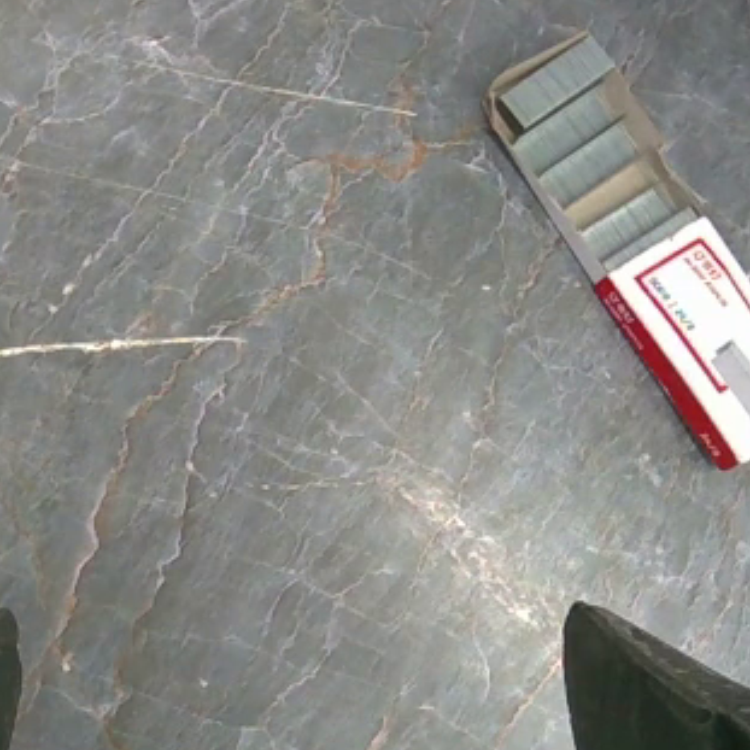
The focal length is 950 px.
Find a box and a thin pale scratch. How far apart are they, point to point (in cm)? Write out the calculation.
Box: pixel (584, 143), depth: about 29.1 cm
Thin pale scratch: pixel (182, 341), depth: about 26.8 cm
Difference in the image plane: about 13.8 cm
Depth difference = 29.1 - 26.8 = 2.3 cm
Total distance = sqrt(difference in the image plane^2 + depth difference^2) = sqrt(13.8^2 + 2.3^2) = 14.0 cm
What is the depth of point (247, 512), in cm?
26.6
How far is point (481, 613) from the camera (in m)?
0.274
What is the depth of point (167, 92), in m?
0.275
